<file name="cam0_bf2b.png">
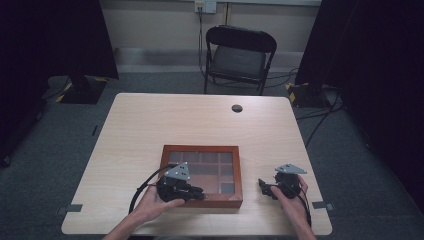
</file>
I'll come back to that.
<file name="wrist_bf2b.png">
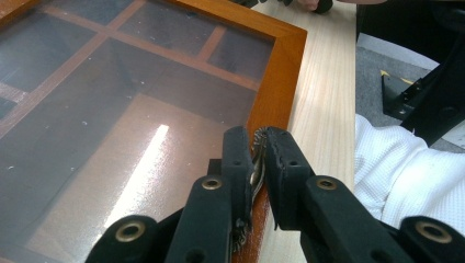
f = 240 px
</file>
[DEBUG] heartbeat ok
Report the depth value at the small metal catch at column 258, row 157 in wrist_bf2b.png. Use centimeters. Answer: 10.7 cm
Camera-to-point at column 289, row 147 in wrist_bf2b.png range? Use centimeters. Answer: 8.9 cm
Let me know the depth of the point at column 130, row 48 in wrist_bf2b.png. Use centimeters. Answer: 18.1 cm
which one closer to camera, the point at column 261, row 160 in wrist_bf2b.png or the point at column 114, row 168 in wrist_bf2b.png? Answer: the point at column 261, row 160 in wrist_bf2b.png
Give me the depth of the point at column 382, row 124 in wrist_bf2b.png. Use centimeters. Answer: 125.1 cm
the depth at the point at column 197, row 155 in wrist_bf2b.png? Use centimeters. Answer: 15.3 cm
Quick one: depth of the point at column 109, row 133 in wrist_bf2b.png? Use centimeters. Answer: 14.9 cm
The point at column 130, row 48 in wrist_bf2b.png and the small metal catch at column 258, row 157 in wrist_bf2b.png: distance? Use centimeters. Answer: 13.8 cm
